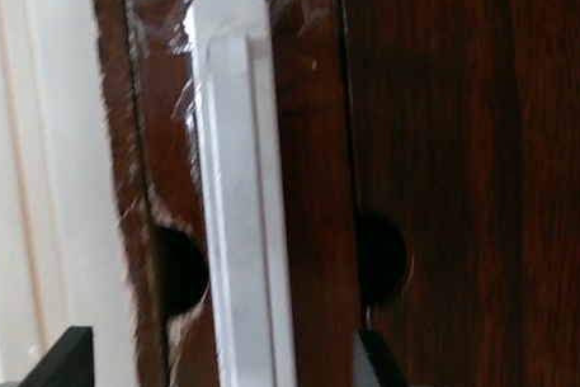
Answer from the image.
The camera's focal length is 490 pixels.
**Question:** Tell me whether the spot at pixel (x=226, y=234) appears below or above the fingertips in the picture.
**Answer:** above

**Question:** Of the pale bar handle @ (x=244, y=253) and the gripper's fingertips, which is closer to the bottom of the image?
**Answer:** the gripper's fingertips

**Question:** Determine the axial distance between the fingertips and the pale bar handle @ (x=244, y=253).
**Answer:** 2 centimetres

